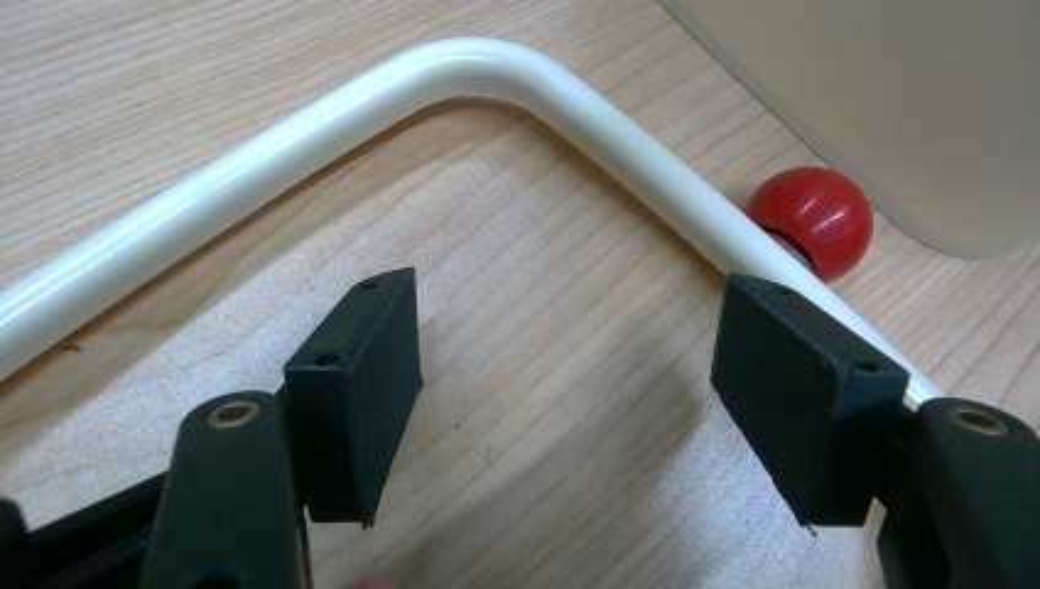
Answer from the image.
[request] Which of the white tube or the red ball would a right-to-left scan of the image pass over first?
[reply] the red ball
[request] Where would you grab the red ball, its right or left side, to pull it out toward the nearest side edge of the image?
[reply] right
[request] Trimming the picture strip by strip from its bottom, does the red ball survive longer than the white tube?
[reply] no
